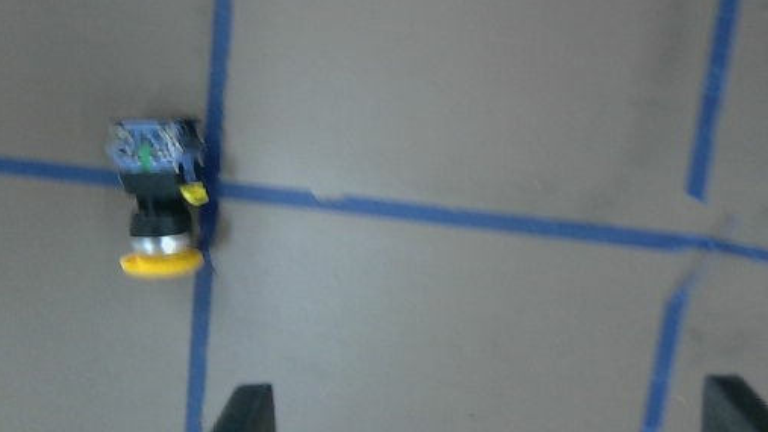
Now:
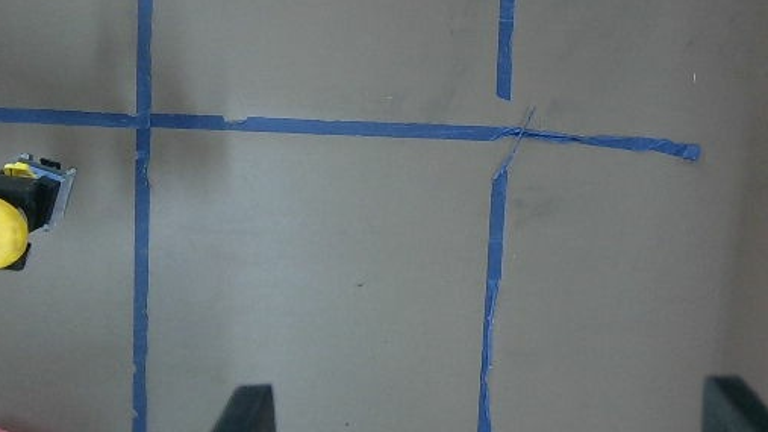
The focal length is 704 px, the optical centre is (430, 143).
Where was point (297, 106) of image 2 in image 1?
[412, 186]
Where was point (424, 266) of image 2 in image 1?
[562, 402]
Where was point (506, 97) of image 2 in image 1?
[699, 196]
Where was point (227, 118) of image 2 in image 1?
[318, 194]
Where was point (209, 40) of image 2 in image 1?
[301, 89]
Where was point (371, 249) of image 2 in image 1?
[494, 375]
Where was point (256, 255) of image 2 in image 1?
[344, 368]
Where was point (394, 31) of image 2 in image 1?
[553, 95]
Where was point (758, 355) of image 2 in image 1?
out of view
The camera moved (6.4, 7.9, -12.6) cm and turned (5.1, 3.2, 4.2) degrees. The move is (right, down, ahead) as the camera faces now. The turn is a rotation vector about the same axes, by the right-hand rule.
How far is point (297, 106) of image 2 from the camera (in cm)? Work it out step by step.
In image 1: (412, 186)
Lens distortion: small
With the camera's turn undone = (412, 186) rotated by (-5.1, -3.2, -4.2) degrees = (378, 252)
Disparity in y = 252 − 106 = 146 px
Pixels from centre = 252 − 143 = 109 px
Depth = (focal length × move down − pixels from centre × move ahead) / disparity = (704 × 7.9 − 109 × (-12.6)) / 146 = (5561.6 − (-1373.4)) / 146 = 6935 / 146 = 47.5 cm
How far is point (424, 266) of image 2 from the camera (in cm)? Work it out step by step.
In image 1: (562, 402)
Lens distortion: small
With the camera's turn undone = (562, 402) rotated by (-5.1, -3.2, -4.2) degrees = (547, 463)
Disparity in y = 463 − 266 = 197 px
Pixels from centre = 463 − 143 = 320 px
Depth = (focal length × move down − pixels from centre × move ahead) / disparity = (704 × 7.9 − 320 × (-12.6)) / 197 = (5561.6 − (-4032)) / 197 = 9593.6 / 197 = 48.7 cm
